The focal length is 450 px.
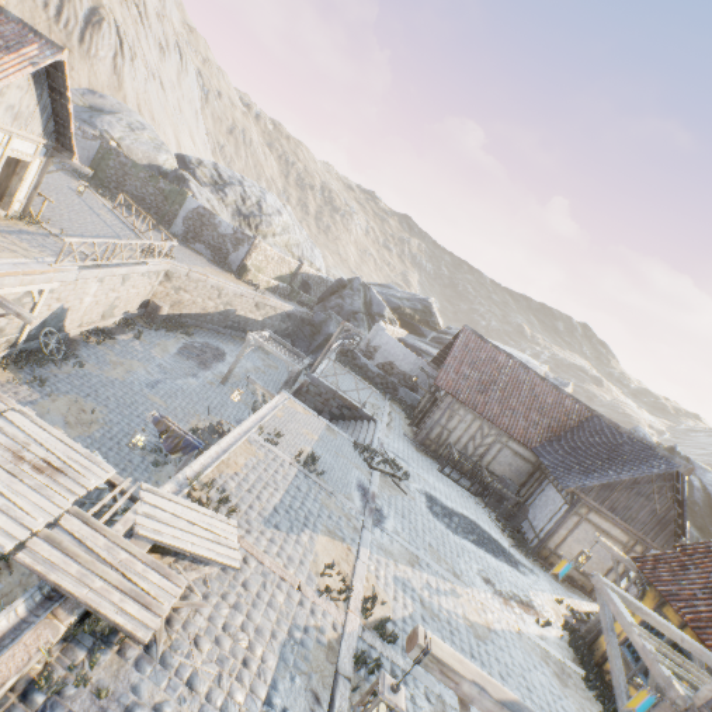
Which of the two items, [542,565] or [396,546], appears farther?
[542,565]

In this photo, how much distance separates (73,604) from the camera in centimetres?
541

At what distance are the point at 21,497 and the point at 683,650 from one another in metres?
14.3

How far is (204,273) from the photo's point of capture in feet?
85.8

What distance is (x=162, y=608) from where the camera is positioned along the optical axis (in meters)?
6.00

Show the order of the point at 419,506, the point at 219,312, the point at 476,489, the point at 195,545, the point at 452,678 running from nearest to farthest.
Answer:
the point at 452,678
the point at 195,545
the point at 419,506
the point at 476,489
the point at 219,312

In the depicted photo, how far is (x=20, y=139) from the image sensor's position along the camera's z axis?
1407cm

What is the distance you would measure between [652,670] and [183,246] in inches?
1205

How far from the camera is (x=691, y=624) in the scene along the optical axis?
11.0m

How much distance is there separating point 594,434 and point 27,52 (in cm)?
2524

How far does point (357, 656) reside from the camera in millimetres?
7725

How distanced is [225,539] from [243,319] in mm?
24267

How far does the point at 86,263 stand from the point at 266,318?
17398 mm

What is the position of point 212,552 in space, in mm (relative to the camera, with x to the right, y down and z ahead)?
(-2519, 3420, 7698)

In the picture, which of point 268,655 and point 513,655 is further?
point 513,655

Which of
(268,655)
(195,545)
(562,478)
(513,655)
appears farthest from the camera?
(562,478)

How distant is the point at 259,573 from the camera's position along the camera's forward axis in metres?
8.13

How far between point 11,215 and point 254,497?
14173 mm

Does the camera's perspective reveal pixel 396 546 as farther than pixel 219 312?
No

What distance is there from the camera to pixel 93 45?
4865 cm

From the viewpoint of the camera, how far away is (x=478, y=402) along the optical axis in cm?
2186

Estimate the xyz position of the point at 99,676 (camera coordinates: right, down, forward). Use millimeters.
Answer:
(-3018, 3743, 5086)

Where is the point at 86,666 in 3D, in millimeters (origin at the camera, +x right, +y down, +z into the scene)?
(-3173, 3636, 5083)
